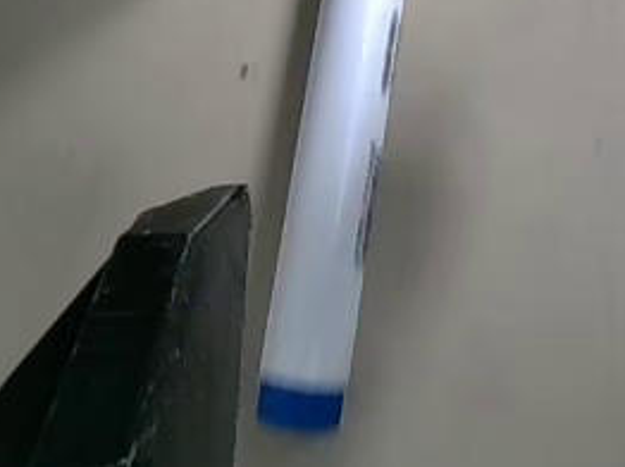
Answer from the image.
Give the depth of point (521, 287) relative to the camera. 157 millimeters
Report the depth value at point (373, 289). 160 millimeters
Point (246, 8) is how far from the camera? 161 millimeters
Estimate how far from the lens point (485, 382) is. 157 millimeters
How far is point (246, 8) located from point (29, 86)? 41 millimeters
How far back from the lens is point (29, 86)? 166 millimeters
Are the camera and point (397, 3) separated by more than 200 millimeters? (yes/no) No
Say whether point (478, 353) is located less than 400 millimeters from the camera that shot this. (yes/no) Yes
